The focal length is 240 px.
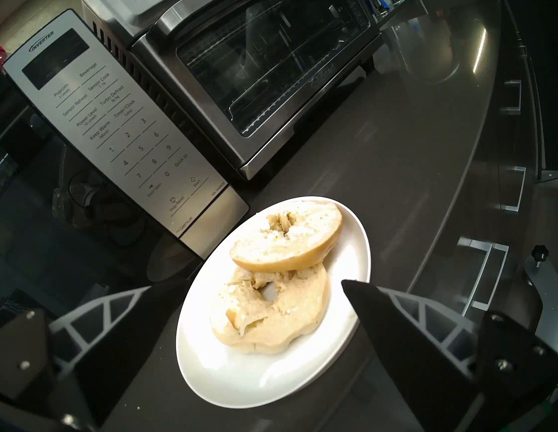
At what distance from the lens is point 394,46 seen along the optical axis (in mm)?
468

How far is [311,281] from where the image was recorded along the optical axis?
16.4cm

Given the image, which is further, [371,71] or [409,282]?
[371,71]

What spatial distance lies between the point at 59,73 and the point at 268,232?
0.780ft

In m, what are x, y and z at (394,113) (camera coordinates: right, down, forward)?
(0.141, -0.125, 0.286)

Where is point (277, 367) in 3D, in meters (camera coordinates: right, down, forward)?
(0.000, 0.099, 0.148)

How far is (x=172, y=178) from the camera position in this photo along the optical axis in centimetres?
24.2

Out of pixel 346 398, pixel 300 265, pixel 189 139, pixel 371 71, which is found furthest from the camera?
pixel 371 71

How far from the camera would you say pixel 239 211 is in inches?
11.50

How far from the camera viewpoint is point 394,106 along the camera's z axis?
296mm

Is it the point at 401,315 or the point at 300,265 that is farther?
the point at 300,265

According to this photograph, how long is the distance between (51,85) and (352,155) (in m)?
0.31

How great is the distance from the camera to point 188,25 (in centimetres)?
24.8

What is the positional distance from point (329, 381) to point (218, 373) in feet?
0.27

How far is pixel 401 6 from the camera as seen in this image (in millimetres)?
900

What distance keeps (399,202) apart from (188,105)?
0.814 ft

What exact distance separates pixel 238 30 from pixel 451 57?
0.30 m

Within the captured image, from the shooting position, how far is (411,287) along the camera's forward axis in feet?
0.46

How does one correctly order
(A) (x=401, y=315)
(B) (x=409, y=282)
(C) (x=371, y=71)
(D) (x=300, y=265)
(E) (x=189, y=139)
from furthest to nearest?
(C) (x=371, y=71) > (E) (x=189, y=139) > (D) (x=300, y=265) > (B) (x=409, y=282) > (A) (x=401, y=315)

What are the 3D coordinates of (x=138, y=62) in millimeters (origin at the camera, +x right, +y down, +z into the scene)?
(-158, -176, 241)

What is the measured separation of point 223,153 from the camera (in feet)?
0.99

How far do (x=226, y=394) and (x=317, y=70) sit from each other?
41.7 cm
